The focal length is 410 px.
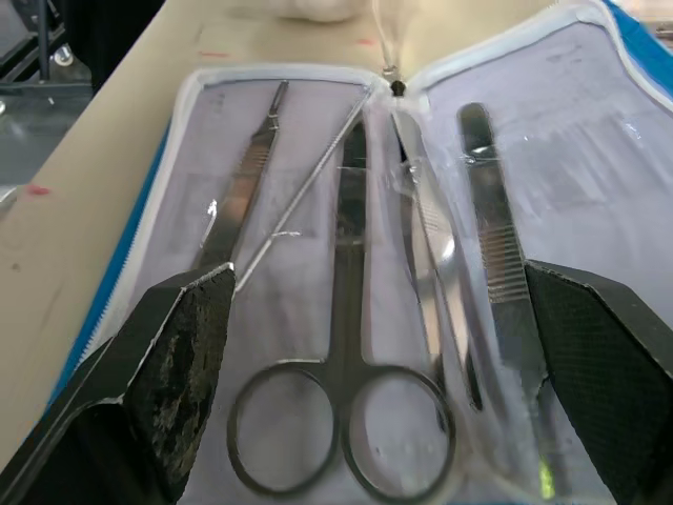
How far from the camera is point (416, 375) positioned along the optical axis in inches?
3.42

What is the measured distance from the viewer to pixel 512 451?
0.247ft

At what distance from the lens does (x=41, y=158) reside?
0.148 m

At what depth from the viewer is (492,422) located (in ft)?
0.259

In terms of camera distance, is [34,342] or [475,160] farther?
[475,160]

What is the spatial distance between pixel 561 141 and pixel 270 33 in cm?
15.3

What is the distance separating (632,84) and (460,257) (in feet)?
0.294

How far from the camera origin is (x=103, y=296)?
108 mm

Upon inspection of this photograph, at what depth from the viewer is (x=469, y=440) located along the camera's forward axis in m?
0.078

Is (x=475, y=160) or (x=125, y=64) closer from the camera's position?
(x=475, y=160)

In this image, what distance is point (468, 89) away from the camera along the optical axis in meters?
0.149

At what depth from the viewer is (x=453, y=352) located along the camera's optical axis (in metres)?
0.089

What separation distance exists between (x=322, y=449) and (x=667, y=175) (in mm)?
112

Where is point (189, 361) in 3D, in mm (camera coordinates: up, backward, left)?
(-20, -72, 26)

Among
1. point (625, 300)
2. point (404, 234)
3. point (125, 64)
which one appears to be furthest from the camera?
point (125, 64)

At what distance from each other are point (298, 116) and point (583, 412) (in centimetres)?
12.2

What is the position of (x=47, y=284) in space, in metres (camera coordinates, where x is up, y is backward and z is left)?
(-0.009, -0.111, 0.079)

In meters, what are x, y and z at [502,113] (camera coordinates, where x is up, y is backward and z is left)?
(0.046, -0.138, -0.056)

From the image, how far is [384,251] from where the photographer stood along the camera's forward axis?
4.24 inches

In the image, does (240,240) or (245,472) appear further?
(240,240)

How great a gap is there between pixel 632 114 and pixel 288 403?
130 mm

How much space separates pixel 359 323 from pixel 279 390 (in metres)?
0.023

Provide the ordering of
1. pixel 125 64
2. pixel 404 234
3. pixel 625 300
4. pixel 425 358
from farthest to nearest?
pixel 125 64 → pixel 404 234 → pixel 425 358 → pixel 625 300
